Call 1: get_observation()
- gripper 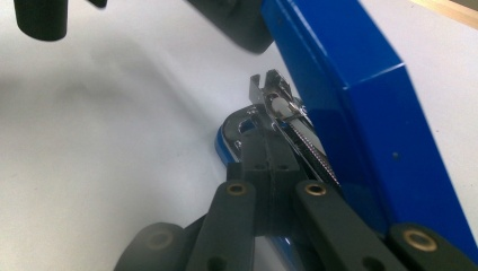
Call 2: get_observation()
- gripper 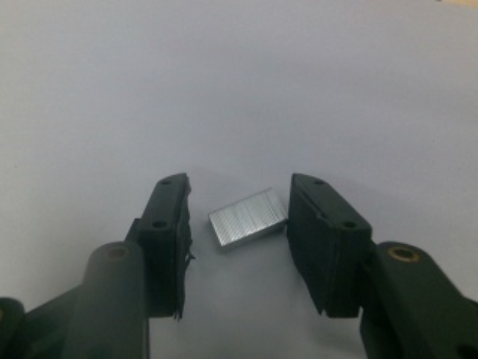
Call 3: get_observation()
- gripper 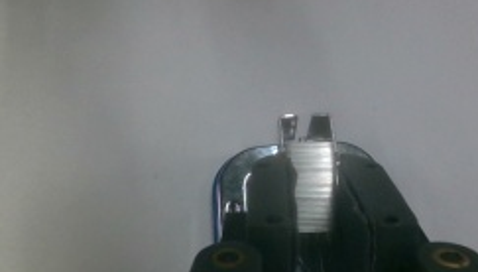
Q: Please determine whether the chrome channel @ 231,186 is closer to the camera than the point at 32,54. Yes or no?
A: yes
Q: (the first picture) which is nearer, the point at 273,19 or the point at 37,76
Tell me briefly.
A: The point at 273,19, it seems.
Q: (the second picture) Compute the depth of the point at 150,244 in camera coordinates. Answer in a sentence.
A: That's 2.7 in.
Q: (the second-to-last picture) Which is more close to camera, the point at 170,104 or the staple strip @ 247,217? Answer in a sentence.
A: That would be the staple strip @ 247,217.
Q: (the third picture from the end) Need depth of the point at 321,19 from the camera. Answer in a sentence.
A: I'd estimate 2.9 in.
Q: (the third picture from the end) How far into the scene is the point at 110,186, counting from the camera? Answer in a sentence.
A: The depth is 4.9 in.
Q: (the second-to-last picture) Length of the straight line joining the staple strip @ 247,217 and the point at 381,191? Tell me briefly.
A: About 1.9 in.
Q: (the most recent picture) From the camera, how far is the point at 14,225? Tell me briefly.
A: Depth: 5.8 in.
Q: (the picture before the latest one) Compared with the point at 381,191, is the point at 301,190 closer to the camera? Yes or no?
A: yes
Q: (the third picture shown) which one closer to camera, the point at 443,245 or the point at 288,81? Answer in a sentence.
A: That would be the point at 443,245.
